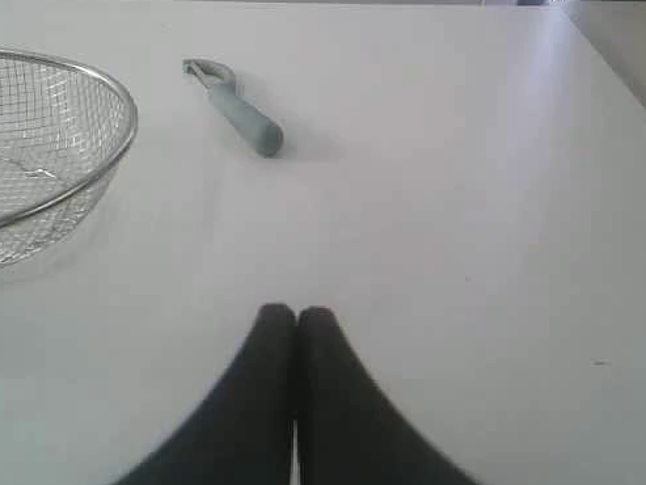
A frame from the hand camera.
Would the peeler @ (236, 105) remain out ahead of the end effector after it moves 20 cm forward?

yes

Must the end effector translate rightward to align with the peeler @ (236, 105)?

no

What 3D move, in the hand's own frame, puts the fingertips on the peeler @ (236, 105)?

left: 4.2 cm, down: 4.0 cm and forward: 37.6 cm

